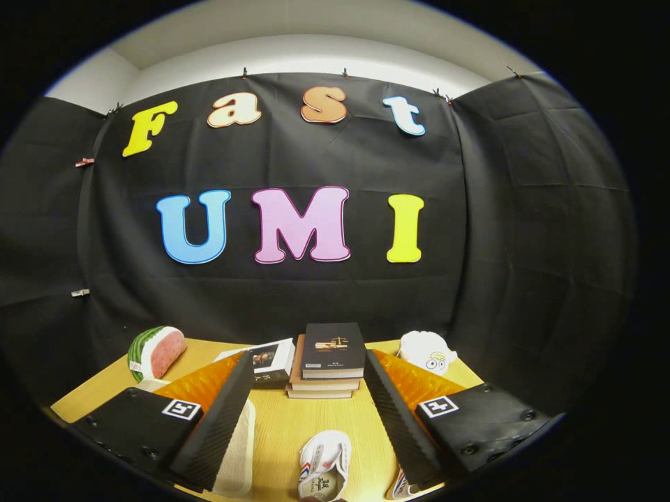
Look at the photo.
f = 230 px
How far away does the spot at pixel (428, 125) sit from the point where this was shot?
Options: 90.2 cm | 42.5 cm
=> 90.2 cm
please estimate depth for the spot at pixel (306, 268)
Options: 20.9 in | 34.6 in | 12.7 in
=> 34.6 in
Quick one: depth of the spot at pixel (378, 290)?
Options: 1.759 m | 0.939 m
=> 0.939 m
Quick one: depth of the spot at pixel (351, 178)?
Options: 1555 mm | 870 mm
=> 870 mm
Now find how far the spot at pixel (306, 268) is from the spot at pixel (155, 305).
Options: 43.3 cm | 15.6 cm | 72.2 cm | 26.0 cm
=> 72.2 cm
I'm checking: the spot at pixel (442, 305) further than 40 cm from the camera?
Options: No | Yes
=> Yes
